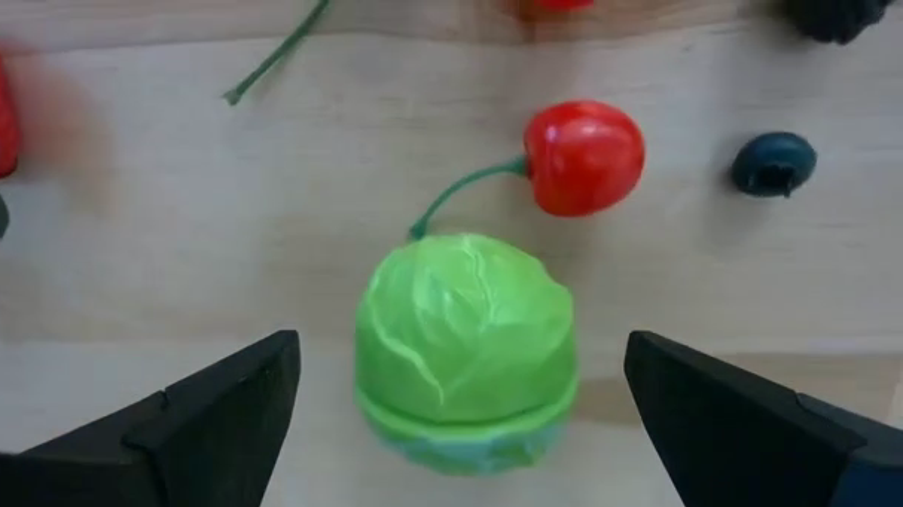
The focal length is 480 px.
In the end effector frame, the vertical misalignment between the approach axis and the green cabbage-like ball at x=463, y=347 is 1 centimetre up.
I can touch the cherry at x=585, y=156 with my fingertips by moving 2 centimetres to the right, 4 centimetres up and 0 centimetres forward.
